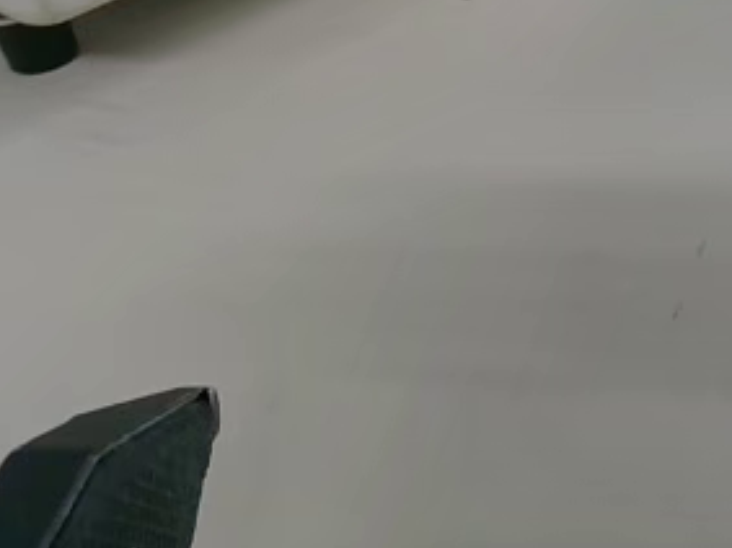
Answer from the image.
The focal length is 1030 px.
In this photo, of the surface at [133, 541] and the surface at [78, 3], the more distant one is the surface at [78, 3].
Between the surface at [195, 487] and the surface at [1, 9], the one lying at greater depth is the surface at [1, 9].
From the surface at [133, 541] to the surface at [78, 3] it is 19.4 cm.
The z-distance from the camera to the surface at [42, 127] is 25.6 cm.
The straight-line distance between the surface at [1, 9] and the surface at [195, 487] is 19.1 cm.
